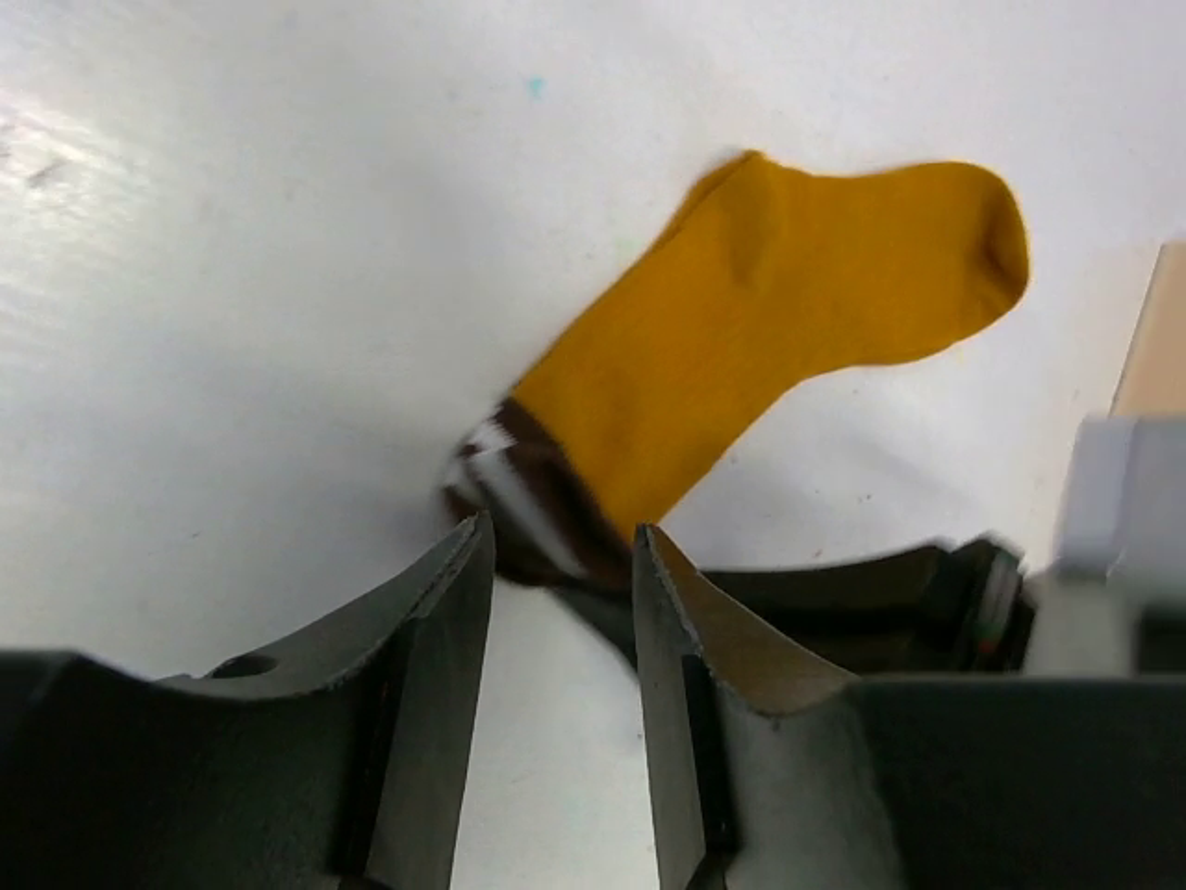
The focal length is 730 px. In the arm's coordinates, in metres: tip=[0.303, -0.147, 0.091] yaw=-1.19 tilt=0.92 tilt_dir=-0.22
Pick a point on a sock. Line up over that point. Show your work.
Sock: pixel (788, 277)
Where the gripper would land: (404, 470)
Gap right in the picture ~ 0.158 m
Gap up in the picture ~ 0.064 m
Picture right, in the arm's axes = (cos(yaw), sin(yaw)) = (cos(-1.19), sin(-1.19)) = (0.372, -0.928)
Picture up, in the arm's axes = (-sin(yaw), cos(yaw)) = (0.928, 0.372)
Move = gap right * picture right + gap up * picture up = 0.158 * (0.372, -0.928) + 0.064 * (0.928, 0.372) = (0.118, -0.123) m
Goal = tip + move = (0.303, -0.147) + (0.118, -0.123) = (0.421, -0.270) m
Distance to move = sqrt(0.118**2 + (-0.123)**2) = 0.170 m
Lined up before moving (within 0.02 m)? 0.170 >= 0.02, so no
